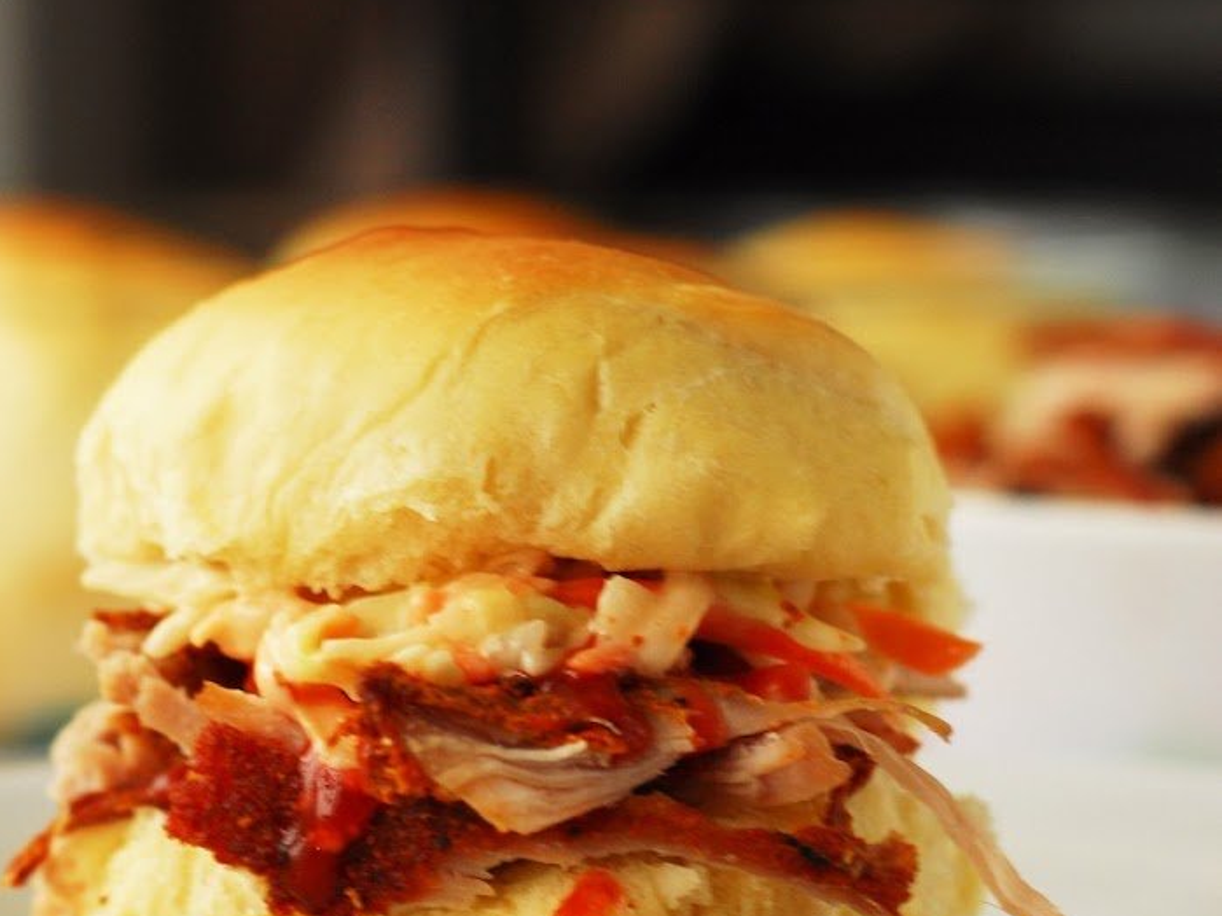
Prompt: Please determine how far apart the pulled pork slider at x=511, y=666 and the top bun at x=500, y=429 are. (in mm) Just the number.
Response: 18

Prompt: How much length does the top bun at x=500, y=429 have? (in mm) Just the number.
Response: 63

